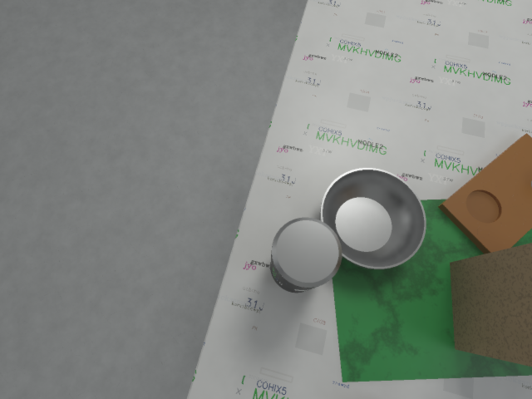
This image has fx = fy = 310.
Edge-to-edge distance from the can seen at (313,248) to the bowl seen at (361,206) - 1 cm
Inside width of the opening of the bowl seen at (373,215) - 12 cm
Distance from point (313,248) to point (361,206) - 17 cm
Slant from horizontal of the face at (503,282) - 90 degrees
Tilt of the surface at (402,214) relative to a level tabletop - 44 degrees
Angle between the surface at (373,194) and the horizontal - 33 degrees
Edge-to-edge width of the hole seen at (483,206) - 5 cm
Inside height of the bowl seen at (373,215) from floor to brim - 4 cm
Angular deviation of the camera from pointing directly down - 19 degrees
